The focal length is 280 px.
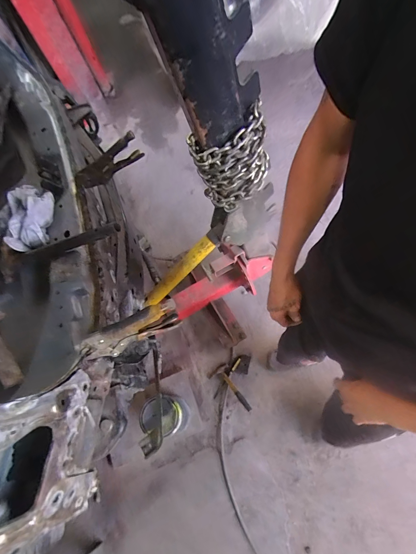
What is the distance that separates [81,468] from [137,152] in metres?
0.686

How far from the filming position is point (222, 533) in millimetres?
979

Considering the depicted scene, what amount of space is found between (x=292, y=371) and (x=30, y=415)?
104.9 centimetres

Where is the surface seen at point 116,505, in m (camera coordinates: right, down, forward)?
(-0.373, 0.952, 1.067)

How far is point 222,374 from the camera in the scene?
49.12 inches

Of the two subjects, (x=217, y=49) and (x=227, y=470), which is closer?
(x=217, y=49)

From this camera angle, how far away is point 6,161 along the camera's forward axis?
3.094 feet

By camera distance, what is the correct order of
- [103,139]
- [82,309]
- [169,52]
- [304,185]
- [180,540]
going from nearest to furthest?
1. [304,185]
2. [169,52]
3. [82,309]
4. [180,540]
5. [103,139]

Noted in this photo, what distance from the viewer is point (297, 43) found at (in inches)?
53.20

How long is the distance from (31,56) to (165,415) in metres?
1.925

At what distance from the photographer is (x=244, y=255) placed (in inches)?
45.12

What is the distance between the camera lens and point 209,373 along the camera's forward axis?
1.263m

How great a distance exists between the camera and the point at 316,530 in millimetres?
938

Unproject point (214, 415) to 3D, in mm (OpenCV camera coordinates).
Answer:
(32, 628, 1176)

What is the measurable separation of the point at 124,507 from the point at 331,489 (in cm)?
83.3

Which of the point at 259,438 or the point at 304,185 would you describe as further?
the point at 259,438

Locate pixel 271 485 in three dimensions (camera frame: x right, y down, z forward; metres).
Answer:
(0.262, 0.860, 1.027)

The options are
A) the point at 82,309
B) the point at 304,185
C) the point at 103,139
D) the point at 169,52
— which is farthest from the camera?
the point at 103,139

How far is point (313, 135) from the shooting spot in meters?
0.404

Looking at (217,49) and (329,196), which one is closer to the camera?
(329,196)

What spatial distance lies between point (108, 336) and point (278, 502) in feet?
3.432

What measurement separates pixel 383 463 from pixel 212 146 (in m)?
1.293

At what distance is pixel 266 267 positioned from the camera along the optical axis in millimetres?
1302
